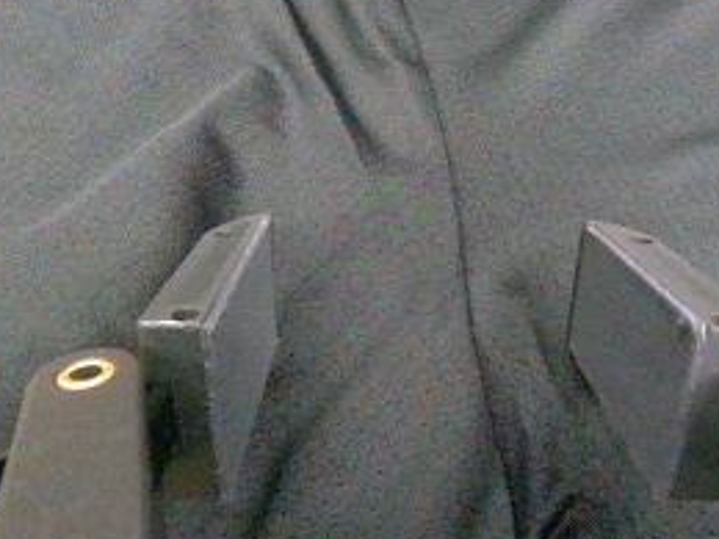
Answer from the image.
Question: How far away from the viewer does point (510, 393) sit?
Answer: Estimated at 13.5 centimetres.

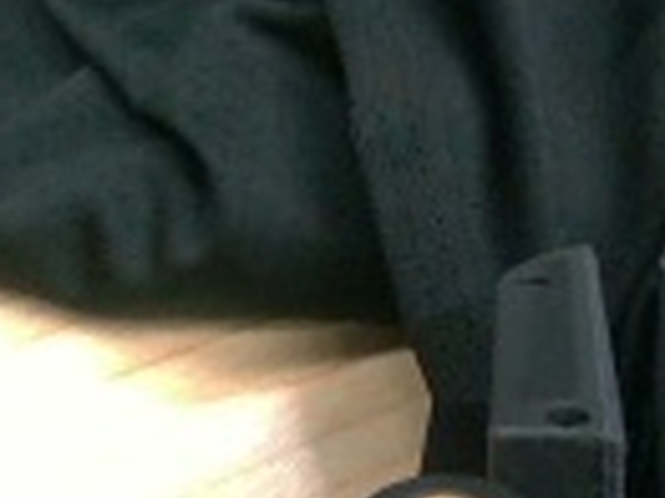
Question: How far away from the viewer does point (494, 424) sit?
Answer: Estimated at 7.8 centimetres.

